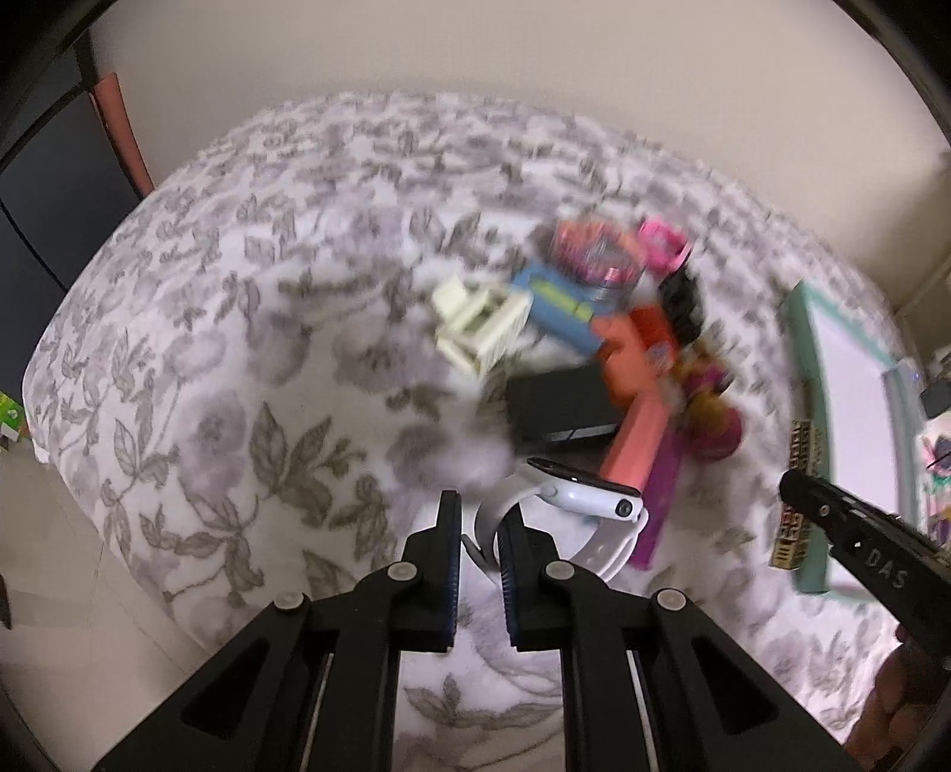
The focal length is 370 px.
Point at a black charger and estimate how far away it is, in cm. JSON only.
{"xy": [565, 404], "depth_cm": 17.8}
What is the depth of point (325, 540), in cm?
17.1
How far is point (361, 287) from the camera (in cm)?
23.8
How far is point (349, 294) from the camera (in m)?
0.235
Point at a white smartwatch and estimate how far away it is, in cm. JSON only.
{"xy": [586, 496], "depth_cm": 10.2}
